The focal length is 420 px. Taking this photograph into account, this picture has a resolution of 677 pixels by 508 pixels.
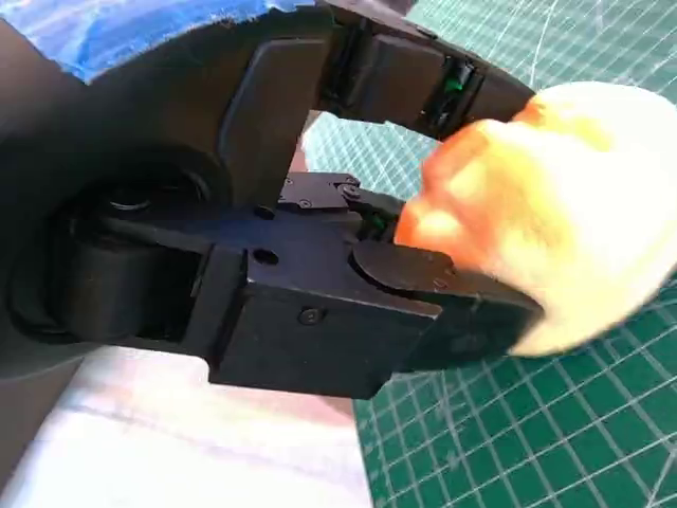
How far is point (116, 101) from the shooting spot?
0.052 m

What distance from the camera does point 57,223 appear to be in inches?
2.17

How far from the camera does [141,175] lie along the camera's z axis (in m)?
0.061

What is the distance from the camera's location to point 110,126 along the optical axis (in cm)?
5.3

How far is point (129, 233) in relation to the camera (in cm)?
5.6

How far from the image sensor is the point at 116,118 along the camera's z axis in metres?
0.053
